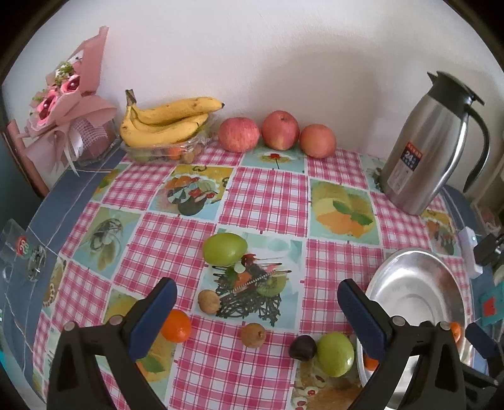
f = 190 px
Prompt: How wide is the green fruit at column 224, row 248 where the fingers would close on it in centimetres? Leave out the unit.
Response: 5.1

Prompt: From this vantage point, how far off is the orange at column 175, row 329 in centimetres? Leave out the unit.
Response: 15.6

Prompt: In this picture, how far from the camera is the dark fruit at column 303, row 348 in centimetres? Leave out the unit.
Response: 15.6

